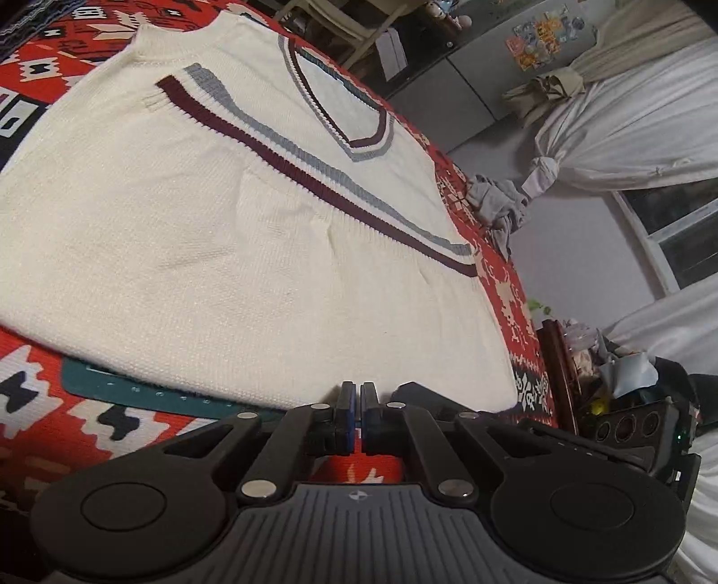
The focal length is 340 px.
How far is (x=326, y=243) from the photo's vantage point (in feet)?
0.64

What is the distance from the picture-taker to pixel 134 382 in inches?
3.96

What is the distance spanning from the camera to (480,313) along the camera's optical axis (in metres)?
0.33

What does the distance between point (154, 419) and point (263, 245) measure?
9.6 centimetres

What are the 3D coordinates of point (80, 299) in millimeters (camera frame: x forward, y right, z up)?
(87, -98, 5)

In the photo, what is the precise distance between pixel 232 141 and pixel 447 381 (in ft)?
0.72

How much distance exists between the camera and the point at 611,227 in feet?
3.50

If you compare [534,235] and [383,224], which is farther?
[534,235]

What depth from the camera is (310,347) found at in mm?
159

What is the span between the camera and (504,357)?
0.34m

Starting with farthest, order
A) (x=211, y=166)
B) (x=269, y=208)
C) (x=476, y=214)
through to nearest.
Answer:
(x=476, y=214) > (x=269, y=208) > (x=211, y=166)

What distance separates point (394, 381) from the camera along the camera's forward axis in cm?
19.7

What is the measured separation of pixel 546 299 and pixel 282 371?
137.0 centimetres

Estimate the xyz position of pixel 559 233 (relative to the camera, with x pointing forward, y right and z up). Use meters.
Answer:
(1.238, 0.875, 0.347)

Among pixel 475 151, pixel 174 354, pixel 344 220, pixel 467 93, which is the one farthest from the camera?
pixel 475 151

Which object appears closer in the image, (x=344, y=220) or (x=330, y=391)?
(x=330, y=391)

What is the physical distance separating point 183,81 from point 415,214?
0.24 meters

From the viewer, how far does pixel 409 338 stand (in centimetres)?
22.4

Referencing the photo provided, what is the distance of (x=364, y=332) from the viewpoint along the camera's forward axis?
19.1 cm

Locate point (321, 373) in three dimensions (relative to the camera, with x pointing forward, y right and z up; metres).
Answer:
(0.158, -0.018, -0.029)

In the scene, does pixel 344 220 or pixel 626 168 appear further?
pixel 626 168

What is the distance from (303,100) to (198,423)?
0.921 ft

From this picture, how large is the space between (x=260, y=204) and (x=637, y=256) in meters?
1.44
